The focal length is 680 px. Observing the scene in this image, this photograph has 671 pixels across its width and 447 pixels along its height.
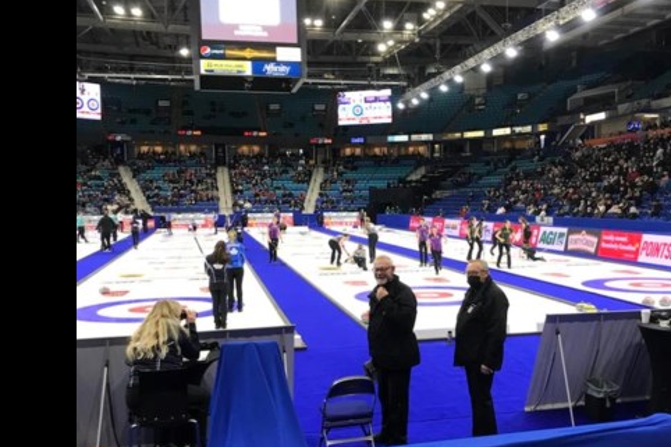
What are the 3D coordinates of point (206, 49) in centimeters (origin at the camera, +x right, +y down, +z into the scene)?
(-176, -240, 993)

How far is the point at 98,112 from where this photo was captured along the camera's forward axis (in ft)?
84.9

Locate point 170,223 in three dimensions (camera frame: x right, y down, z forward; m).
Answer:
(-8.89, 0.07, 38.12)

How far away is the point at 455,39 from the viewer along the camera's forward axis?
33.0m

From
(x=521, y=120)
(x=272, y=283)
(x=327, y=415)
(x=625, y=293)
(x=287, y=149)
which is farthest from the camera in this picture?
(x=287, y=149)

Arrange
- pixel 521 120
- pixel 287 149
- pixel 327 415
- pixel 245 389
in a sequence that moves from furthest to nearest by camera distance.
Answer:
pixel 287 149, pixel 521 120, pixel 327 415, pixel 245 389

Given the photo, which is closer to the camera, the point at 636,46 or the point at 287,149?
the point at 636,46

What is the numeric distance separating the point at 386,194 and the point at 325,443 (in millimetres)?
43277

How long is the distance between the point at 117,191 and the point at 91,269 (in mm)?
31854

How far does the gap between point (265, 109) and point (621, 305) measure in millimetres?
49095

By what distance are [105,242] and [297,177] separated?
32207mm

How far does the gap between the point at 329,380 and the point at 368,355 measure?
1198 mm

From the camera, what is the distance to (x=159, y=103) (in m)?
56.3

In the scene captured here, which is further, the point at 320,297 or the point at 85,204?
the point at 85,204

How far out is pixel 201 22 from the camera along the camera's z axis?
9.86 meters

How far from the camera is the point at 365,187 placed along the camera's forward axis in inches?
2080

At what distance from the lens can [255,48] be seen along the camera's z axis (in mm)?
10013

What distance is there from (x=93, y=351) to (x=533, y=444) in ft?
12.8

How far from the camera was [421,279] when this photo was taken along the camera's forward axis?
1581 cm

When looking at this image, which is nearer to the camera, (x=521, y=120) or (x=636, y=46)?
(x=636, y=46)

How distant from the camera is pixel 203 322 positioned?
36.2 feet

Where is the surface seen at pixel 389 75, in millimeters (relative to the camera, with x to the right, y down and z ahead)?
(3579, -9643, 45360)

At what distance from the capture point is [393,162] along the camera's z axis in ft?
189
